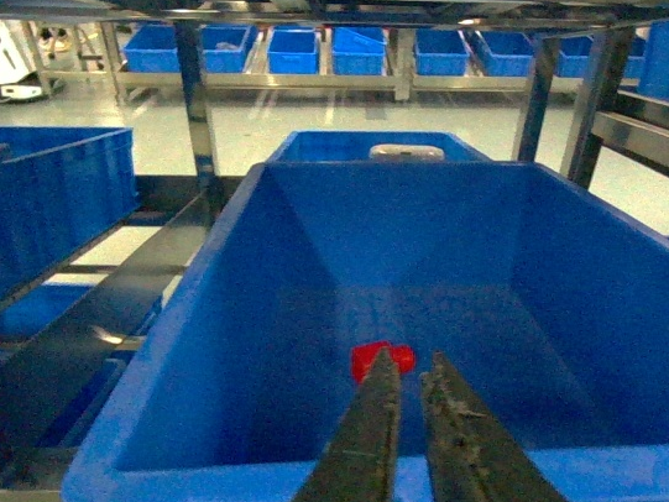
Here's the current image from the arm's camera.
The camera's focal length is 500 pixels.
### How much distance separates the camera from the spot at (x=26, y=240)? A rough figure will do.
0.69 meters

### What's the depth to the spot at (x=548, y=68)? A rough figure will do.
0.91 meters

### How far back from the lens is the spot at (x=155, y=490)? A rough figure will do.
0.17 meters

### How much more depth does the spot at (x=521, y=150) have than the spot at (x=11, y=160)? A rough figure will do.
0.34 meters

